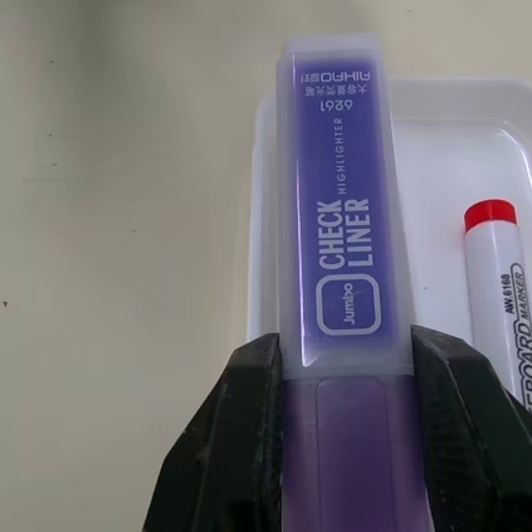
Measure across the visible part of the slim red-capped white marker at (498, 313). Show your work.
Physical size ≈ 1.5 cm
Edges: (472, 317), (529, 309)
Apparent size = sqrt((529 - 472)^2 + (317 - 309)^2) = 58 px
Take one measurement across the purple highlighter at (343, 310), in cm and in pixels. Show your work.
Physical size ≈ 2.5 cm
Edges: (281, 313), (410, 308)
Apparent size = sqrt((410 - 281)^2 + (313 - 308)^2) = 129 px
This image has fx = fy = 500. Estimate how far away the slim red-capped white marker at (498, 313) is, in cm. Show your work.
Depth = focal length * physical size / apparent size = 500 * 1.5 / 58 = 12.9 cm
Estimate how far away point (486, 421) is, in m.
0.065
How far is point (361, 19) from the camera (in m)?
0.197
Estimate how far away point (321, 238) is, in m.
0.096
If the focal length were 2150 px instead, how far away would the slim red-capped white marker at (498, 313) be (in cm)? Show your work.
Depth = focal length * physical size / apparent size = 2150 * 1.5 / 58 = 55.6 cm
